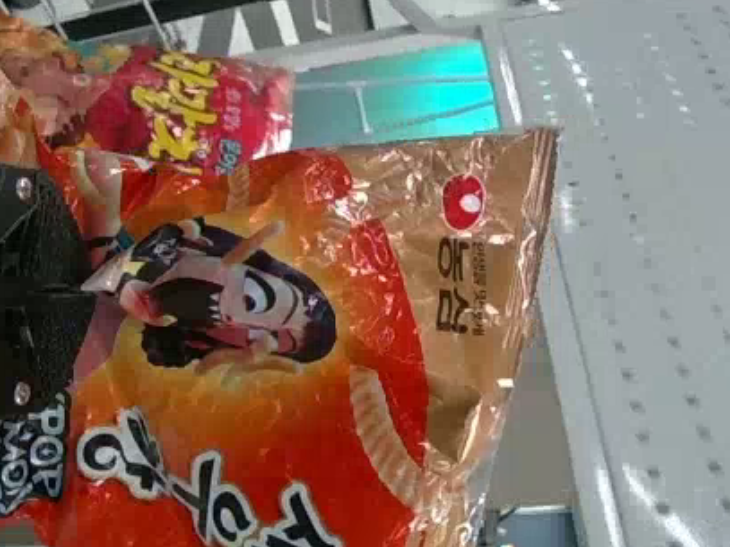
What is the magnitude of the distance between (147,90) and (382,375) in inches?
12.87

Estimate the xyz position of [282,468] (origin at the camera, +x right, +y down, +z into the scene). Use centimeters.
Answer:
(-2.1, 5.0, 18.0)

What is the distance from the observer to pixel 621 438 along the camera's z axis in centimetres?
31.8

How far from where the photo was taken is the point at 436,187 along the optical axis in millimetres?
184

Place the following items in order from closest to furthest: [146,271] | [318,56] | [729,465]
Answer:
[146,271] < [729,465] < [318,56]

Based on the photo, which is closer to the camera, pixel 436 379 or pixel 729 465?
pixel 436 379

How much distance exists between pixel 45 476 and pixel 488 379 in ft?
0.41

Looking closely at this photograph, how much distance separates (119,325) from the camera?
0.611 feet

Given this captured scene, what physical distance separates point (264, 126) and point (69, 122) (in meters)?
0.13

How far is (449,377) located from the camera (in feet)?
0.59

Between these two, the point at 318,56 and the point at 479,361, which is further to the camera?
the point at 318,56

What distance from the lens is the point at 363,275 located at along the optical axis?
0.17 m

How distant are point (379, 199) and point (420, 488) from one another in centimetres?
7.4

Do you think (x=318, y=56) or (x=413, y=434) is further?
(x=318, y=56)

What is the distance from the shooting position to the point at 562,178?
0.42 m

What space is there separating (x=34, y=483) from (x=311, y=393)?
0.08 metres

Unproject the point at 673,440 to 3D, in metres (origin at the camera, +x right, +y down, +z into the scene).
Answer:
(0.135, 0.073, 0.314)

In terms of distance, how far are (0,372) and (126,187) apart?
70 millimetres

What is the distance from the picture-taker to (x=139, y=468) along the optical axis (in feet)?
0.62

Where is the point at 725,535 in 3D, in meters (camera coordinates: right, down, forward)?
(0.144, 0.105, 0.287)

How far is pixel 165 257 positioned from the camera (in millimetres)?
172

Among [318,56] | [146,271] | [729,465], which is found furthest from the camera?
[318,56]

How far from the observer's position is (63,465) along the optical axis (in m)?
0.19
